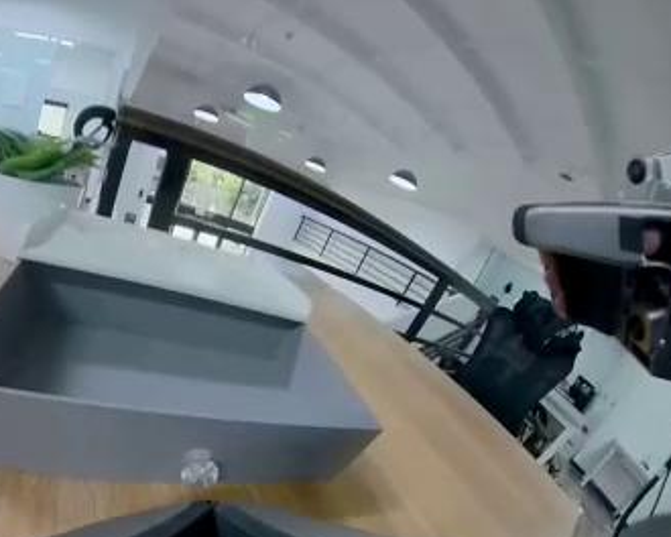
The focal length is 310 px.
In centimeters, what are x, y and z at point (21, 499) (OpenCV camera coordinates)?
(-13.5, 10.0, 6.2)

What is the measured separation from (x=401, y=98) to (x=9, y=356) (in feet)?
20.621

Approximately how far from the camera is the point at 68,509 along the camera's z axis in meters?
0.074

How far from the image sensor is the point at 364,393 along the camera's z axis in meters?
0.379

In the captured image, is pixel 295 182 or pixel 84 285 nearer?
pixel 84 285

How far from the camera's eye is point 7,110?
2.678 metres

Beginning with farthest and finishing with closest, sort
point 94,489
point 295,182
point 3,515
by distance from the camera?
point 295,182 > point 94,489 > point 3,515

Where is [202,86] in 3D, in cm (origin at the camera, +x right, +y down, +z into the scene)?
(-232.7, -382.0, 571.4)

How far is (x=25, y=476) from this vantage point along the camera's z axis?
7.2cm

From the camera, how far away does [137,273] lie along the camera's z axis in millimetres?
188

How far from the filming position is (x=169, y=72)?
5267 mm

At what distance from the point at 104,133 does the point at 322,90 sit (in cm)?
552.9

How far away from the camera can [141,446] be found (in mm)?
104

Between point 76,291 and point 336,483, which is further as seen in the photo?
point 336,483

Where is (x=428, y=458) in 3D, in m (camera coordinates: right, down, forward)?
(0.115, 0.197, 0.312)

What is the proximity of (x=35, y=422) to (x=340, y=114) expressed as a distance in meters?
6.998

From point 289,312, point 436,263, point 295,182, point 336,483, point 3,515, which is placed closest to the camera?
point 3,515

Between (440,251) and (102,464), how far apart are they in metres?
7.125

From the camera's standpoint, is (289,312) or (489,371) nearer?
(289,312)

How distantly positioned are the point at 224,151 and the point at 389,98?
18.280 ft

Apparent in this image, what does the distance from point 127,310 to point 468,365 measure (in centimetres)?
187.7

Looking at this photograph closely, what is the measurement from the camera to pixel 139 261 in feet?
0.687

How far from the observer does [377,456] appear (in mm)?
263
